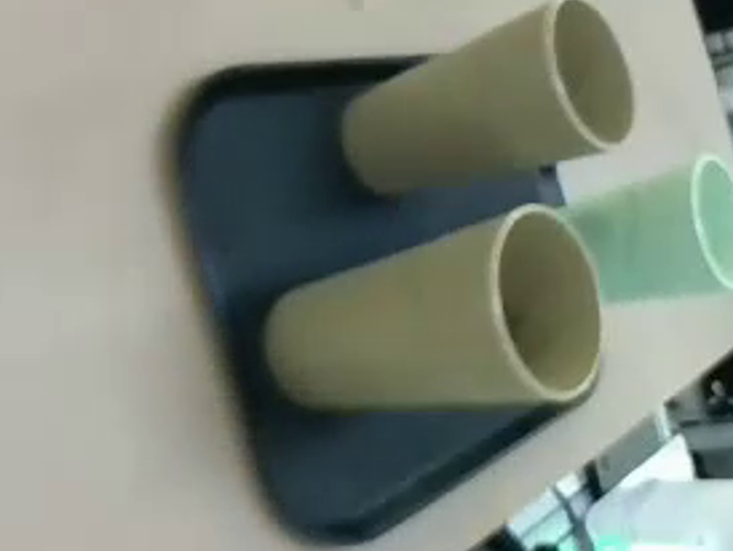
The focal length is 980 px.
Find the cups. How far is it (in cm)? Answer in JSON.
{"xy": [464, 102], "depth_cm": 50.8}
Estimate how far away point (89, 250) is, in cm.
41.6
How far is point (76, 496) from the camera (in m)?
0.38
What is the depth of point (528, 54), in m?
0.48
